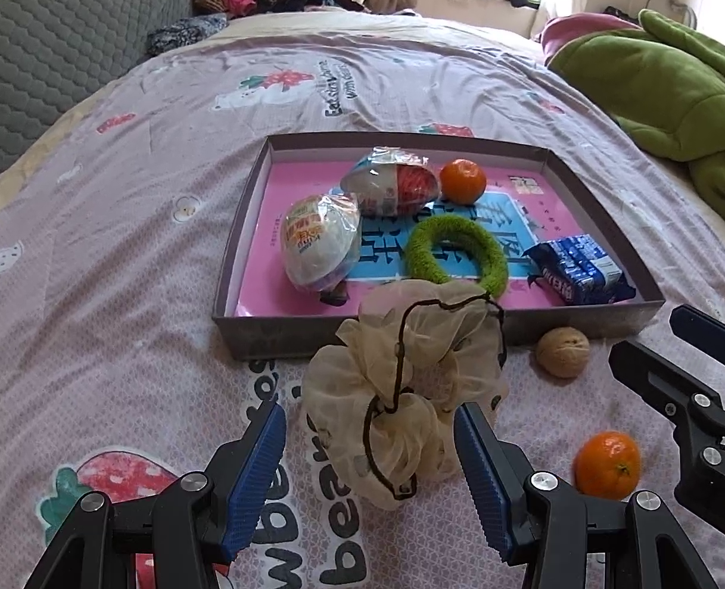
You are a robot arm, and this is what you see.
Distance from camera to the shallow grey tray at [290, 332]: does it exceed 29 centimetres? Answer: No.
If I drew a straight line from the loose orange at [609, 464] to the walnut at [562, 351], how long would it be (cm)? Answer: 7
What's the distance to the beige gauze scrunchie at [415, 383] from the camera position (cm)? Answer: 16
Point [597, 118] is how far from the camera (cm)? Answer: 48
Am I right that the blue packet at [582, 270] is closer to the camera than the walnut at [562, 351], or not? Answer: No.
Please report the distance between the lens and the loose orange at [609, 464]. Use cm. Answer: 13
